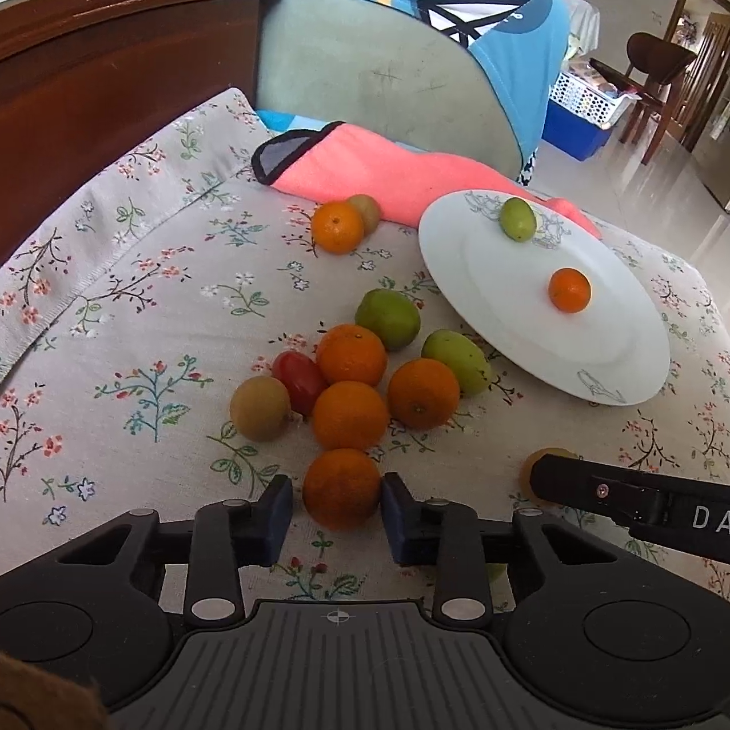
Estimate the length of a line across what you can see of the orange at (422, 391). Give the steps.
True size: about 3.1 cm
Edges: (412, 360), (434, 427)
Apparent size = sqrt((434 - 412)^2 + (427 - 360)^2) = 71 px
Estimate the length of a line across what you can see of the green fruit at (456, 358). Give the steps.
True size: about 3.7 cm
Edges: (431, 334), (487, 386)
Apparent size = sqrt((487 - 431)^2 + (386 - 334)^2) = 76 px
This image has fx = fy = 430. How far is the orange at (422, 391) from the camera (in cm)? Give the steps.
Distance from the camera = focal length * true size / apparent size = 430 * 3.1 / 71 = 18.8 cm
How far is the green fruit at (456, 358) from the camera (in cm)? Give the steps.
Distance from the camera = focal length * true size / apparent size = 430 * 3.7 / 76 = 20.9 cm
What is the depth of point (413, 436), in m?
0.194
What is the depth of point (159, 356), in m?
0.200
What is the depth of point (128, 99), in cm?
23.3
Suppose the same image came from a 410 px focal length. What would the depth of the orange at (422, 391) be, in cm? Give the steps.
Distance from the camera = focal length * true size / apparent size = 410 * 3.1 / 71 = 17.9 cm
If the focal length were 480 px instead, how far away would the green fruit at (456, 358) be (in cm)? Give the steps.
Distance from the camera = focal length * true size / apparent size = 480 * 3.7 / 76 = 23.4 cm
